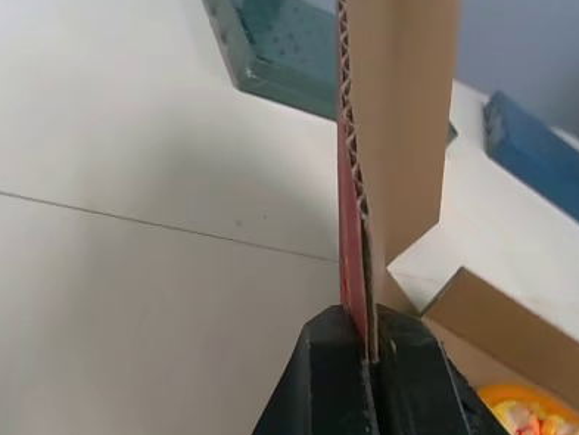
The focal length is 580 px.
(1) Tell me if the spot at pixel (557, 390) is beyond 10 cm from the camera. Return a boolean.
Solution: true
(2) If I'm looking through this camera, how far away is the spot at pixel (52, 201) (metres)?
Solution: roughly 0.276 m
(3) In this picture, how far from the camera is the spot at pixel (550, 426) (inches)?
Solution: roughly 12.0 in
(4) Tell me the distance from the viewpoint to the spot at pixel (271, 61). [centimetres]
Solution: roughly 43.7 cm
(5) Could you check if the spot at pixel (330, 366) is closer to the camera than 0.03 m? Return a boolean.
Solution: false
